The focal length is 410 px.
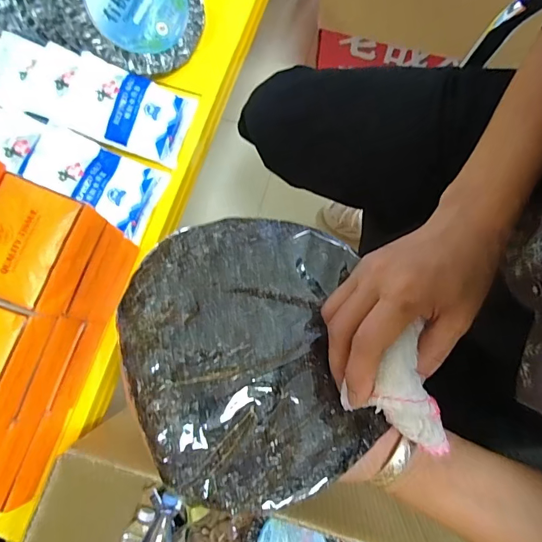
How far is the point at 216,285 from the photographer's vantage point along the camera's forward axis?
0.970ft

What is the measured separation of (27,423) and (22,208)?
0.795 ft

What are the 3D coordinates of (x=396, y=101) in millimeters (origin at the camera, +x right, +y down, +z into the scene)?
(154, -204, 510)

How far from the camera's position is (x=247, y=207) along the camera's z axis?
3.369 feet

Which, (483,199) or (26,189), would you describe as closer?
(483,199)

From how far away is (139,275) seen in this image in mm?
285

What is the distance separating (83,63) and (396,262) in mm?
593

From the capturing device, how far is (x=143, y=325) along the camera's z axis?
0.896 feet

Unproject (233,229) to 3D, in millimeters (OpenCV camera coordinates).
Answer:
(-28, -30, 313)

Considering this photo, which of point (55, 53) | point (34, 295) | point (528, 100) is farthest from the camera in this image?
point (55, 53)

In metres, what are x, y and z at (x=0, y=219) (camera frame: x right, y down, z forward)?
(-0.256, -0.047, 0.406)

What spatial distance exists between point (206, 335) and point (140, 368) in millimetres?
46

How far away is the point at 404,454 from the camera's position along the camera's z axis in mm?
258

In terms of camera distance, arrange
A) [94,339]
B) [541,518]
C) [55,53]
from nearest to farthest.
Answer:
[541,518], [94,339], [55,53]

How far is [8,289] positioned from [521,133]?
0.445 metres

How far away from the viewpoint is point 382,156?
0.532 meters

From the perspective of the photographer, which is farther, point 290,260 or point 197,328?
point 290,260

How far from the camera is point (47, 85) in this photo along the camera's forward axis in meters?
0.625

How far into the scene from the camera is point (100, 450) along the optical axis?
18.94 inches

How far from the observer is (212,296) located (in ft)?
0.957

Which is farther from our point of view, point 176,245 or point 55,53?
point 55,53

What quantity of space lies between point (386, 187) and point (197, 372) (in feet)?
1.251

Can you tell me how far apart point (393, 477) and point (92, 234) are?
374mm
